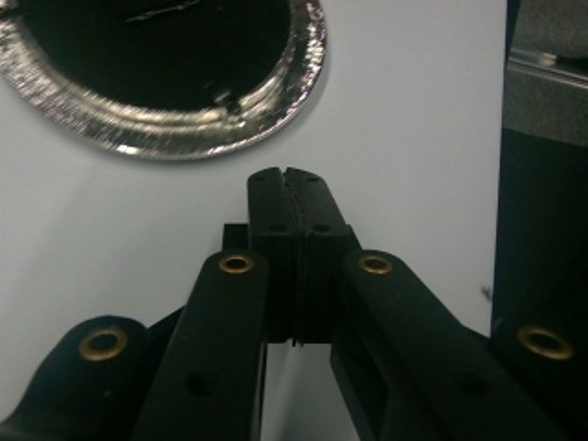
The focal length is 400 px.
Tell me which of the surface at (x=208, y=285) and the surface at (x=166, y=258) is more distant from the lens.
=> The surface at (x=166, y=258).
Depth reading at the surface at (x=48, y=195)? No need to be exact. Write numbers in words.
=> Twelve centimetres.
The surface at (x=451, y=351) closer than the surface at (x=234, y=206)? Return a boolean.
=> True
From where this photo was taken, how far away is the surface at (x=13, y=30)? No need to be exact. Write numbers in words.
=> Fourteen centimetres.
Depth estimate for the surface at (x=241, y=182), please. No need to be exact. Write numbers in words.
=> Thirteen centimetres.
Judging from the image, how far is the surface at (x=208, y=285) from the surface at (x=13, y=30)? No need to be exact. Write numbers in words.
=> Fourteen centimetres.
